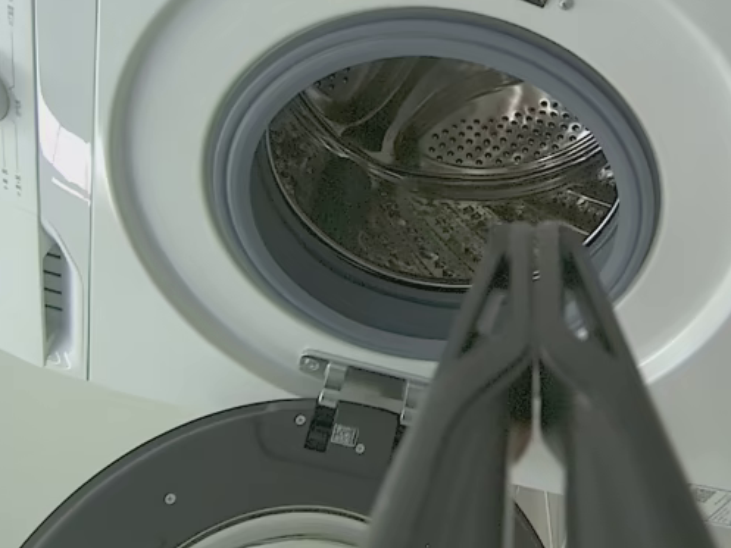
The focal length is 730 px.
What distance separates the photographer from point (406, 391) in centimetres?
68.1

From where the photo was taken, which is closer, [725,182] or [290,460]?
[725,182]

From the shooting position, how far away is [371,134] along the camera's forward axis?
96.1 cm

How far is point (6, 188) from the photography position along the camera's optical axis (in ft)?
1.976

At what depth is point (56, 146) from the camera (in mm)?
557

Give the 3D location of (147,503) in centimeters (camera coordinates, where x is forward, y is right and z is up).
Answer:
(63.2, -16.5, -17.7)

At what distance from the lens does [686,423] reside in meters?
0.655

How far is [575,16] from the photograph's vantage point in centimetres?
42.2

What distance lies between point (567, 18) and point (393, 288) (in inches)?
13.81

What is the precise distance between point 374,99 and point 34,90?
464 mm

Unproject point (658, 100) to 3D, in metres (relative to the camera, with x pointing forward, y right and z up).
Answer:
(0.450, 0.190, 0.114)

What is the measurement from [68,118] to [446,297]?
1.156 feet

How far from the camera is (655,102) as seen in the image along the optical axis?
1.484 ft

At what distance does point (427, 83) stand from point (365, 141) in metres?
0.128

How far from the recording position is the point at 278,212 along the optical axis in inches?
25.33

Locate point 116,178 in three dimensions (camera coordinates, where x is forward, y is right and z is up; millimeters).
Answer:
(569, -176, 71)

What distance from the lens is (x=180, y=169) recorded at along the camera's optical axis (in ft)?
1.864

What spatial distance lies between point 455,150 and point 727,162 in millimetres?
508

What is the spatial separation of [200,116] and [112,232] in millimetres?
134
